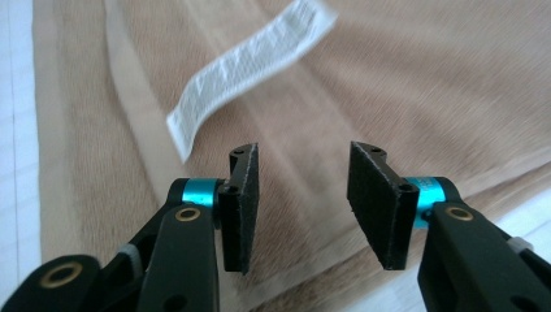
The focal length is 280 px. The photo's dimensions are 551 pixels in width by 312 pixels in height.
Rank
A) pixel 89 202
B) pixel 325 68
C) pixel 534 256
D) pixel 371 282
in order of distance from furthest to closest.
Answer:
pixel 325 68 > pixel 89 202 > pixel 371 282 > pixel 534 256

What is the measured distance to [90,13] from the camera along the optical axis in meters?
0.202

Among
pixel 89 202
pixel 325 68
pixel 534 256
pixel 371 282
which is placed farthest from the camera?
pixel 325 68

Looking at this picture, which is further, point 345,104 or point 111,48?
point 111,48

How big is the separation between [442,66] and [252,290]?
0.157 meters

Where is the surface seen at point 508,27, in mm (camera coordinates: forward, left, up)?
(174, -145, 79)

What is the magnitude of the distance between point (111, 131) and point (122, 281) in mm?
113

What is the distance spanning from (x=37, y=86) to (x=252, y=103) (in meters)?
0.133

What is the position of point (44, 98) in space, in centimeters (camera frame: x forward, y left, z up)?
(16.5, 13.5, 3.4)

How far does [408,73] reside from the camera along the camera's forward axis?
0.527 ft

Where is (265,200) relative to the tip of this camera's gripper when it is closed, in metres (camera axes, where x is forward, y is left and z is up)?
(0.016, 0.013, -0.014)

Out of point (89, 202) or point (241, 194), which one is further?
point (89, 202)

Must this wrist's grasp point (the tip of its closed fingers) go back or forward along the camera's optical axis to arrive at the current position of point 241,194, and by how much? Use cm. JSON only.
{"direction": "back", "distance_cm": 4.0}

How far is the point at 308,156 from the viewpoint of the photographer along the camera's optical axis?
13.8 cm

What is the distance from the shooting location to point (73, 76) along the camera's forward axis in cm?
17.3

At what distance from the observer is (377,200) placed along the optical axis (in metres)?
0.081

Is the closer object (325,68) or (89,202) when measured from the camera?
(89,202)

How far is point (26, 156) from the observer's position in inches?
5.74

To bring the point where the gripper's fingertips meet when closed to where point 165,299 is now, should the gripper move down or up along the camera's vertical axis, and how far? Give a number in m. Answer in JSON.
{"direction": "down", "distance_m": 0.018}

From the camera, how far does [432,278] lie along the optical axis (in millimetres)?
68

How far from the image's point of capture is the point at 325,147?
0.459 feet

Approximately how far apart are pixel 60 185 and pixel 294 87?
12.9cm

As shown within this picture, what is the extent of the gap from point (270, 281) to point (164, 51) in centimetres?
15.1

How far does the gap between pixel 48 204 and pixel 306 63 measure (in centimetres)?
15.2

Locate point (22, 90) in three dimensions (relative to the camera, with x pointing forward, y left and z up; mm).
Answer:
(169, 152, 39)

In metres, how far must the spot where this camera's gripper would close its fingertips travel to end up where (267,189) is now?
0.024

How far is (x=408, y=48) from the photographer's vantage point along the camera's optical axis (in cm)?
17.0
